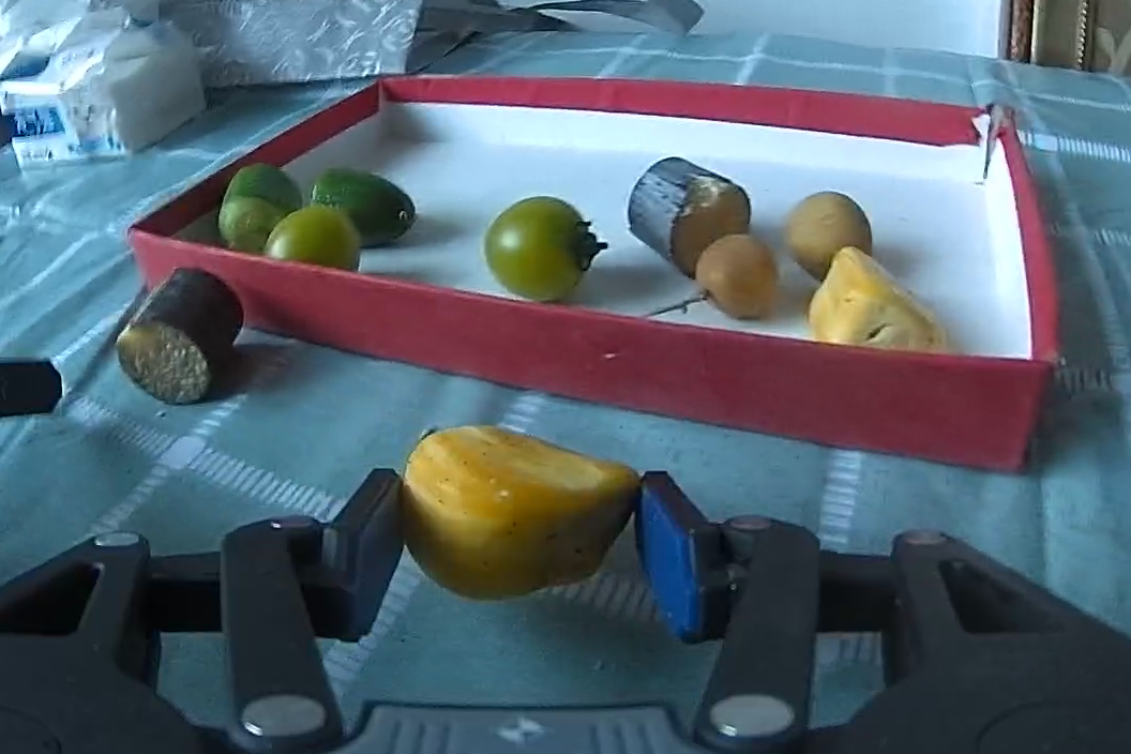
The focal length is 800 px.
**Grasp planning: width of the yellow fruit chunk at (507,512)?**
around 1.4 inches

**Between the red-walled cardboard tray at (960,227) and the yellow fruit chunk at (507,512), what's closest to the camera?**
the yellow fruit chunk

